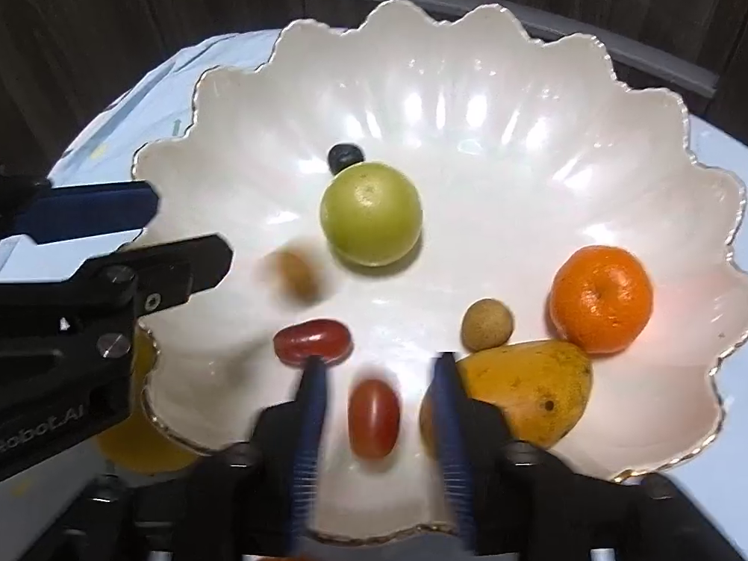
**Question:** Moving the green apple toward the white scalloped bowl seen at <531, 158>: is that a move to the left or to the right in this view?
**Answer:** right

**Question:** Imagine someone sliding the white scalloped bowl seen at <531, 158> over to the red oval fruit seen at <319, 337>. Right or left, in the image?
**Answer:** left

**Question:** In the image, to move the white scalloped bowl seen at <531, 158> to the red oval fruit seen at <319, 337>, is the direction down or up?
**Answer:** down

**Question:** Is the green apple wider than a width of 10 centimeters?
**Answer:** no

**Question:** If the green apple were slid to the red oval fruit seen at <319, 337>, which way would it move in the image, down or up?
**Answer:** down

